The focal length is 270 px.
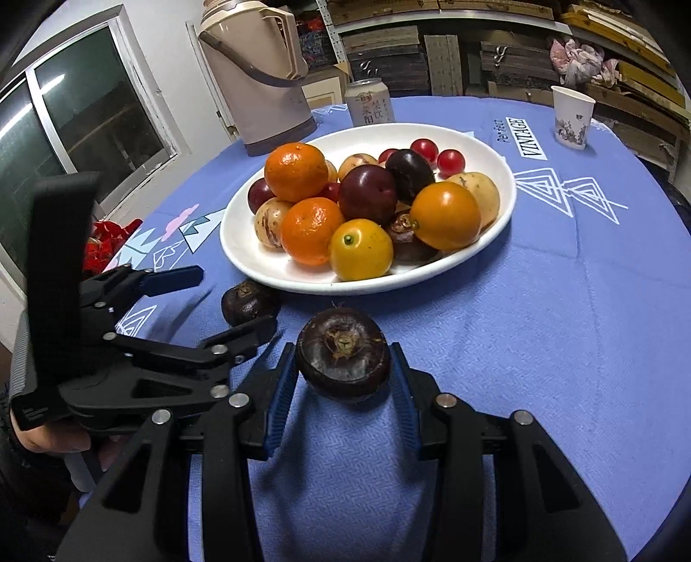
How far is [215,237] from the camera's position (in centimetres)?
28.3

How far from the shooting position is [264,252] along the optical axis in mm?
209

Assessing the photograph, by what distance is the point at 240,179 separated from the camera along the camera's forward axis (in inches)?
15.16

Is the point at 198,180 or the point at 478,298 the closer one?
the point at 478,298

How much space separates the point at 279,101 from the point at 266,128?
0.188ft

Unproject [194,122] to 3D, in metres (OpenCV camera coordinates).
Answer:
(-0.811, -0.892, 1.094)

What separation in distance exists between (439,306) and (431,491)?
104 millimetres

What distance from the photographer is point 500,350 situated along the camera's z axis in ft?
0.396

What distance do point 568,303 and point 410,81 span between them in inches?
53.13

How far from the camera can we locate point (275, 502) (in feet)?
0.323

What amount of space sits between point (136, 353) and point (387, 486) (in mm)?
133

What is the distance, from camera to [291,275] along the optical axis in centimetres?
18.6

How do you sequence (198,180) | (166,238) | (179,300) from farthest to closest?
1. (198,180)
2. (166,238)
3. (179,300)

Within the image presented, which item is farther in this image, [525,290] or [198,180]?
[198,180]

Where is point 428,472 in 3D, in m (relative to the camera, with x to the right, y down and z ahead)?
(0.040, 0.086, 0.094)

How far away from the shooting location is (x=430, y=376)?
9.0 cm

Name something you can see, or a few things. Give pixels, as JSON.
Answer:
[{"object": "plate", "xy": [242, 255]}]

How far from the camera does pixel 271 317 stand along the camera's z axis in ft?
0.498
